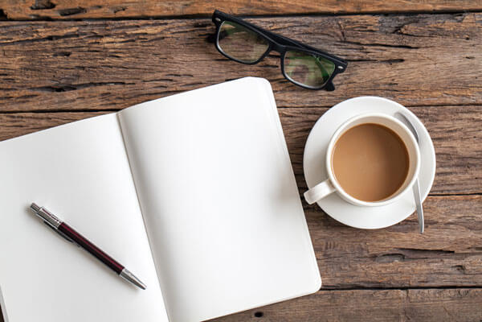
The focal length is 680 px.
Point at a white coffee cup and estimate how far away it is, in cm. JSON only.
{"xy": [336, 185], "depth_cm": 65.3}
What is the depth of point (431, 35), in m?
0.741
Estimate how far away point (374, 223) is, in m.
0.700
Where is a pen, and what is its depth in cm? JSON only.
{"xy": [84, 244], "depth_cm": 68.9}
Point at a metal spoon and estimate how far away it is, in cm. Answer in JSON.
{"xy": [415, 184], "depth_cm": 68.9}
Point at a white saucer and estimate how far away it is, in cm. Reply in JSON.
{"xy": [320, 174], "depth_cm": 70.3}
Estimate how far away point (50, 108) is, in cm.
73.8
